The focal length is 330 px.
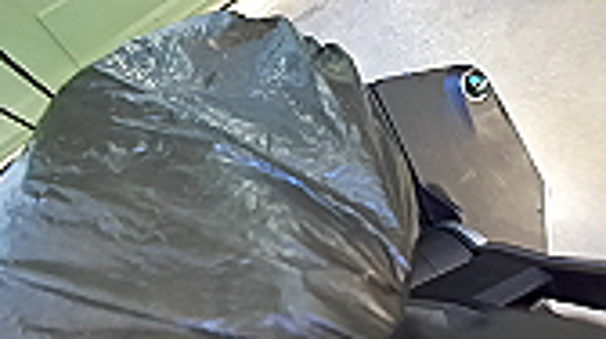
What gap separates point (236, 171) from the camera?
152 mm

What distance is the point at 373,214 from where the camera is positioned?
142mm

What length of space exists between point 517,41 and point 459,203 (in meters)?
0.744

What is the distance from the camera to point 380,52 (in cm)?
95.9

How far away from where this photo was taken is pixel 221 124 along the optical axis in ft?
0.532

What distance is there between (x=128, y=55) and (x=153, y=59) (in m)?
0.014

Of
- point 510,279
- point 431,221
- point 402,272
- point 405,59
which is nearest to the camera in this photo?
point 402,272

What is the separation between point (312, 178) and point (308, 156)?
0.011 metres

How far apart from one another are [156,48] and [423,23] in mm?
993

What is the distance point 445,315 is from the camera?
164 mm

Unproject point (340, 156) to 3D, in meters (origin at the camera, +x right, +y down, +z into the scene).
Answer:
(0.017, -0.006, 0.151)

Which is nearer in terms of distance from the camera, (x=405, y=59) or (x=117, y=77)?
(x=117, y=77)

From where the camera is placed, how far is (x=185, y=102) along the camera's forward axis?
0.168 metres

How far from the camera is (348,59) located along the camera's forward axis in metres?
0.180

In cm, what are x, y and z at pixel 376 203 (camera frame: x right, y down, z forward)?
(3.2, 1.5, 14.3)

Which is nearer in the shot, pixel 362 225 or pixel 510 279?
pixel 362 225

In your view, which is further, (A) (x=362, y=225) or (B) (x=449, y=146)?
(B) (x=449, y=146)

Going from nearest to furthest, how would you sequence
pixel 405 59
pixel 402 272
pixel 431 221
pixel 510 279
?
pixel 402 272 < pixel 510 279 < pixel 431 221 < pixel 405 59

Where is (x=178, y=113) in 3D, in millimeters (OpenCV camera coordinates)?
(-63, -28, 166)

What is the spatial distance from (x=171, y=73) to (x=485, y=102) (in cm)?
54.8

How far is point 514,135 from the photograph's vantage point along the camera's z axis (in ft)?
1.877

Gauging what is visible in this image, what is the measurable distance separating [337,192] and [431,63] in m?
0.935

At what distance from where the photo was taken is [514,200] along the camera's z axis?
544 millimetres
